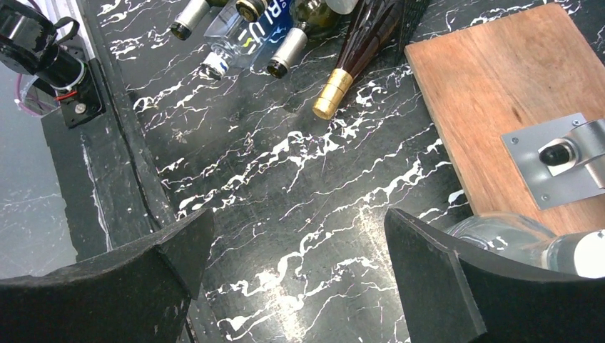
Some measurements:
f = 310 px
how far sideways is the metal bracket @ [559, 189] from the tool tip
(in metres) Answer in a sentence.
Centering the tool tip on the metal bracket @ [559, 189] calls for a sideways translation of 0.301 m right.
How far should you strafe to line up with the green labelled bottle @ [314, 17] (metres)? Answer in a sentence.
I need to move sideways to line up with the green labelled bottle @ [314, 17], and the move is 0.022 m right.
How far forward until the jaws are level with the metal bracket @ [559, 189] (metres)? Answer in a sentence.
The approach depth from the fingertips to the metal bracket @ [559, 189] is about 0.129 m.
How far apart sideways are the gripper tips and the gold-capped dark bottle @ [368, 41], and in what direction (metres)? Answer in a sentence.
For the fingers to line up with the gold-capped dark bottle @ [368, 41], the hand should shift 0.094 m right.
After going 0.17 m forward, am I still short of the gold cap @ [339, 83]?
Yes
Is the white cap @ [588, 253] less than 0.067 m away from the gripper tips or not?
No
How far does the TCP still need to travel forward to reach the level of the gold-capped dark bottle @ [368, 41] (metres)? Answer in a sentence.
Moving straight along its axis, the tool tip reaches the level of the gold-capped dark bottle @ [368, 41] after 0.319 m.
